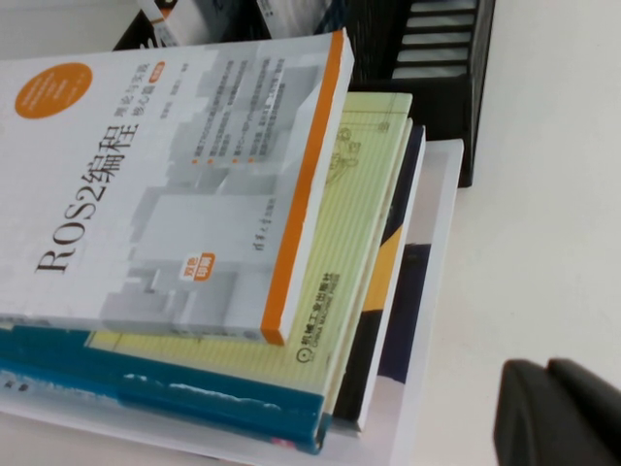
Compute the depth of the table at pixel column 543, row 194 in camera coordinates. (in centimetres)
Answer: I'd estimate 40.5 centimetres.
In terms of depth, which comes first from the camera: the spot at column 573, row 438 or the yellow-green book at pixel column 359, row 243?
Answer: Pretty sure it's the spot at column 573, row 438.
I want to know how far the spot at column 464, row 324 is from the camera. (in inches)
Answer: Roughly 14.2 inches.
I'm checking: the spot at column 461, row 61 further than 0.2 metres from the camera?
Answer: Yes
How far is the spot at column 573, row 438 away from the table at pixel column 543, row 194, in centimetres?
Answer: Straight line: 34.9 centimetres.
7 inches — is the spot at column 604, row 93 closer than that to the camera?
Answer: No
